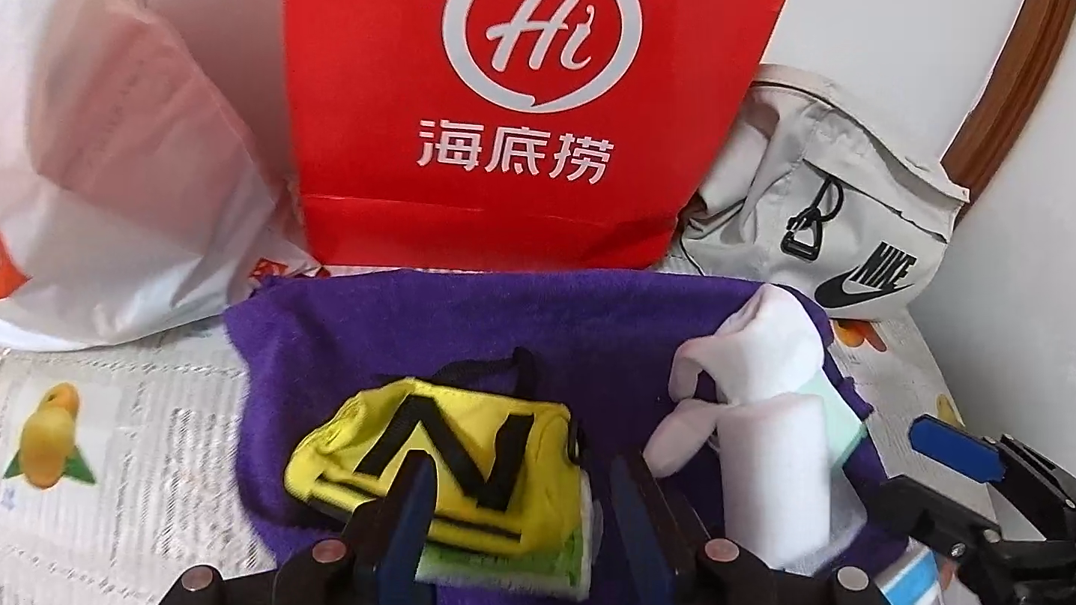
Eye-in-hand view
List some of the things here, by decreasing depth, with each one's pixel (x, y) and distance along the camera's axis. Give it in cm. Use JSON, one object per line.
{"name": "white Nike bag", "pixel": [809, 191], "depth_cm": 26.1}
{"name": "white cloth", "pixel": [742, 383], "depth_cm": 19.8}
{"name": "yellow pouch", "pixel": [509, 474], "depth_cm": 15.6}

